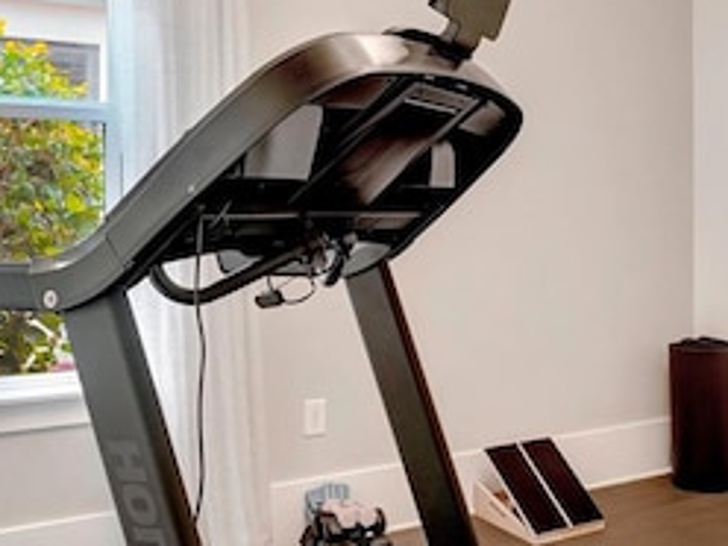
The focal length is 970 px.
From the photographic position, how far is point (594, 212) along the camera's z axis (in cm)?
366

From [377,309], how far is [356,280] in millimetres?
70

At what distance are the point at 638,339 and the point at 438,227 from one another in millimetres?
1020

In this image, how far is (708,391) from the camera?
3.52 meters

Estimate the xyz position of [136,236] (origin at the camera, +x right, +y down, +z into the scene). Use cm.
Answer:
(-29, -5, 136)

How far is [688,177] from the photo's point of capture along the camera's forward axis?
12.6ft

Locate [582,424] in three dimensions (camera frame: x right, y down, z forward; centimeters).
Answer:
(85, 58, 367)

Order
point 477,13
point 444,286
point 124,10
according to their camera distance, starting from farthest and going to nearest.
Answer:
point 444,286 > point 124,10 > point 477,13

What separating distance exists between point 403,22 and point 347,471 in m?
1.51

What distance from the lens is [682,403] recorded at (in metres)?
3.61

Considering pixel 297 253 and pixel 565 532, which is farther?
pixel 565 532

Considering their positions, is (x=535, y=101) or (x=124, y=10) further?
(x=535, y=101)

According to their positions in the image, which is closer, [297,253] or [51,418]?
[297,253]

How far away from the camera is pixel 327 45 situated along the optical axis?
126cm

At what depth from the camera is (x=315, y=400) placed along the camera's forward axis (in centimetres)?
323

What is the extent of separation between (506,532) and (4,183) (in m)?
1.88

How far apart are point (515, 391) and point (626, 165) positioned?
999 millimetres

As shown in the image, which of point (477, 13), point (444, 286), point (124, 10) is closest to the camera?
point (477, 13)

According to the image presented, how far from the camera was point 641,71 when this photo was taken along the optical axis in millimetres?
3731

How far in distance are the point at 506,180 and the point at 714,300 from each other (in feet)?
3.45

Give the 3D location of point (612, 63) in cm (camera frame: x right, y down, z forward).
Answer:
(96, -82, 367)

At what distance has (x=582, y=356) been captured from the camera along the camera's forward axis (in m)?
3.66

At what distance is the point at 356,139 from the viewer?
145 centimetres
